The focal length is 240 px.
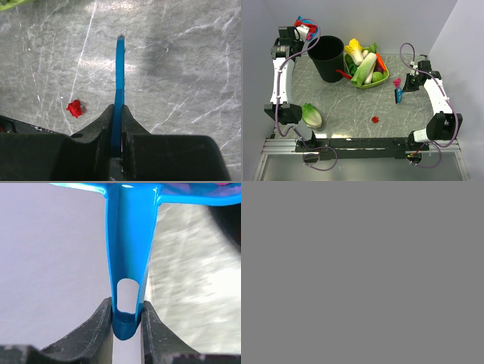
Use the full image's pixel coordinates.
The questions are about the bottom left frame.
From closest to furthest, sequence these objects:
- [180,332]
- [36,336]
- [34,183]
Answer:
[36,336] → [34,183] → [180,332]

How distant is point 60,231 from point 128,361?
0.286m

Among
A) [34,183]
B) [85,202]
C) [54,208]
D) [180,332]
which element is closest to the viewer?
[34,183]

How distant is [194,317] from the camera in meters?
0.472

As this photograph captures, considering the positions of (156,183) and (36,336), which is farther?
(36,336)

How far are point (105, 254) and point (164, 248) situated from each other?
13.2 centimetres

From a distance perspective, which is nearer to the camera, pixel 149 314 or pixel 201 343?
pixel 149 314

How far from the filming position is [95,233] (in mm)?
463

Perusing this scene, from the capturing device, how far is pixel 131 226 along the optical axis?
114 mm

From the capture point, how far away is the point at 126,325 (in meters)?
0.123

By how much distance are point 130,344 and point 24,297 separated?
0.834ft

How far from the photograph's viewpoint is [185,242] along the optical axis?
0.490m

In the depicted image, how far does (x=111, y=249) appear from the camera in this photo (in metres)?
0.115

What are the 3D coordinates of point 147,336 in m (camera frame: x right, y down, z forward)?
(0.010, 0.023, 0.089)

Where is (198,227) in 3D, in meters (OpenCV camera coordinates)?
(0.156, -0.093, 0.476)

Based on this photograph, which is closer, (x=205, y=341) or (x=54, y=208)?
(x=54, y=208)

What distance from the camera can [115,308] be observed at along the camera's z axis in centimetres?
12.3

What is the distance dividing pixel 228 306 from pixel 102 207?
1.018 feet

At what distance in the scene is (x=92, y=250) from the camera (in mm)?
449

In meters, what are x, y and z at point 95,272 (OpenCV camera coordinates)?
(-0.045, -0.002, 0.447)

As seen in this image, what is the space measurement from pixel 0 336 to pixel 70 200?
243mm

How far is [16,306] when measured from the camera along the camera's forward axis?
12.56 inches

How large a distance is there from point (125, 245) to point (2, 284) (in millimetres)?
242
